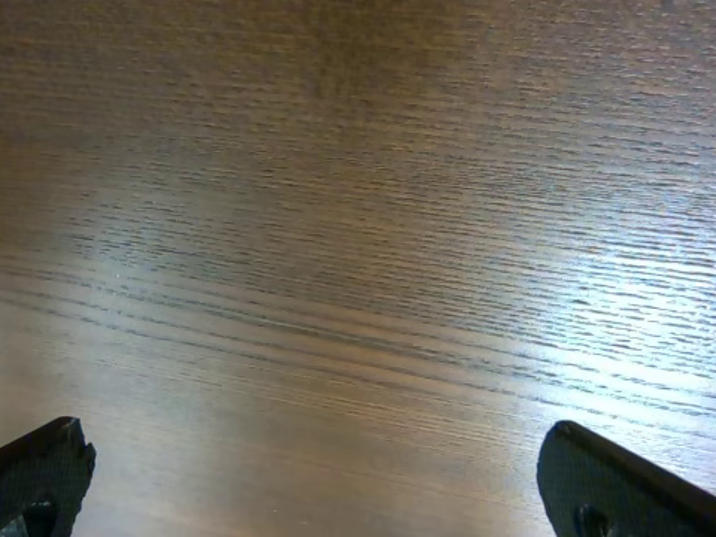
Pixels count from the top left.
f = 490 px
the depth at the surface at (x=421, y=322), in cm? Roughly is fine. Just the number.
17
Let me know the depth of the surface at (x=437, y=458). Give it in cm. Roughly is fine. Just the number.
22
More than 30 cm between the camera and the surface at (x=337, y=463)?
No
